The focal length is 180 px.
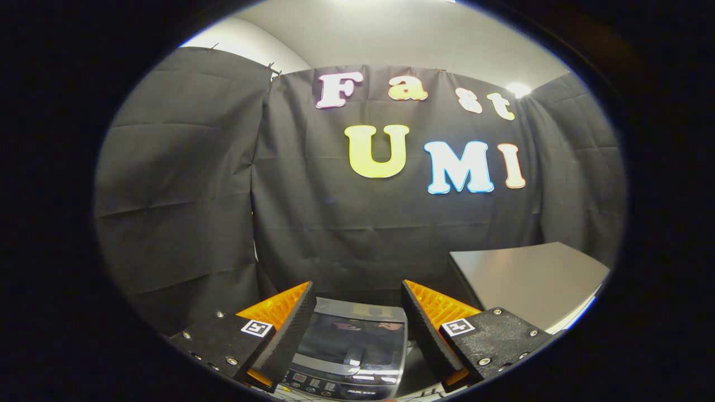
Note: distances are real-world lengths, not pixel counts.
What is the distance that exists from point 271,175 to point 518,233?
4.544ft

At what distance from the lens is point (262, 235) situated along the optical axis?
0.774 m

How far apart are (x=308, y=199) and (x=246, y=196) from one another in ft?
1.004

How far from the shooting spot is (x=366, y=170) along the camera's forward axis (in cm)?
87.2

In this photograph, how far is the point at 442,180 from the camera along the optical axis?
0.845 m

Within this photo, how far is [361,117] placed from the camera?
0.868m

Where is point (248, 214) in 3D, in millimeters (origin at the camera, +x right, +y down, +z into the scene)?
(-529, 30, 739)

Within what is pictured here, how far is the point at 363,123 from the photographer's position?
34.25 inches

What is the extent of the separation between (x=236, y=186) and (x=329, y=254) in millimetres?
578

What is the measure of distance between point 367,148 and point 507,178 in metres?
0.803

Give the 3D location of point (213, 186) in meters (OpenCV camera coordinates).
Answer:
(-0.631, -0.108, 0.583)

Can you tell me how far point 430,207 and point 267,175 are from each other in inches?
31.82

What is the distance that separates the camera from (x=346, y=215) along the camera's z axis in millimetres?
860

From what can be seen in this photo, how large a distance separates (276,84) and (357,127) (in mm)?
692

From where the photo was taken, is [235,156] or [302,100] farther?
[302,100]

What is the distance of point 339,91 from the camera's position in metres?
0.854

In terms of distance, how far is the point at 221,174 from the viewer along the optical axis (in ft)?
2.032

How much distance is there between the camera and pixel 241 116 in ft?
2.224

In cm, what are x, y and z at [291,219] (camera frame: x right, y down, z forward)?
(-33.4, 5.8, 81.7)

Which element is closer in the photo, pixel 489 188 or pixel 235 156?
pixel 235 156

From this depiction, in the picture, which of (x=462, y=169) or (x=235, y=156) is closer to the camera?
(x=235, y=156)
